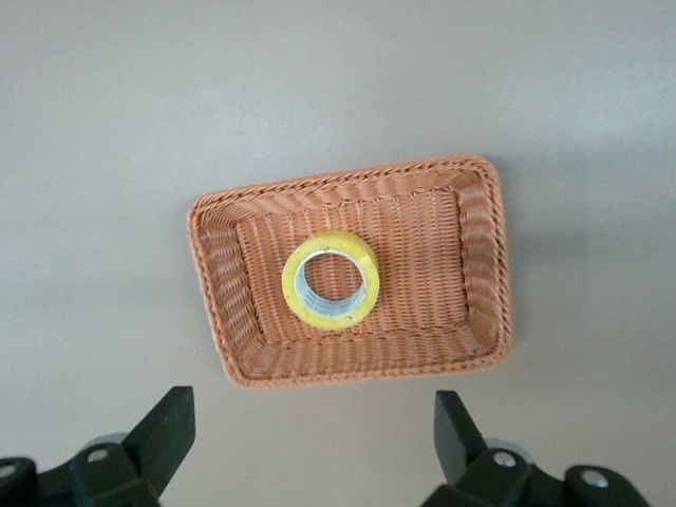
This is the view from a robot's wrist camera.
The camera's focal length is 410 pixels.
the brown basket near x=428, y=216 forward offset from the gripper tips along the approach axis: 33.5 centimetres
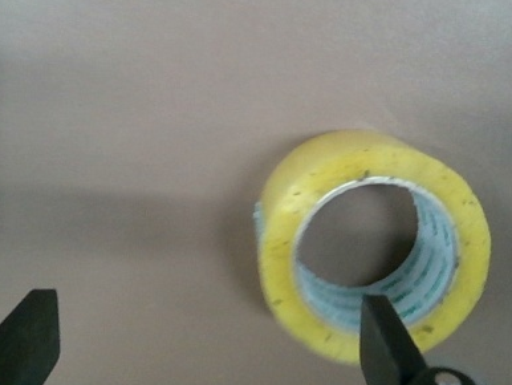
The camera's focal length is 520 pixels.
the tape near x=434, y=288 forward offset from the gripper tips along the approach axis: 9.1 centimetres
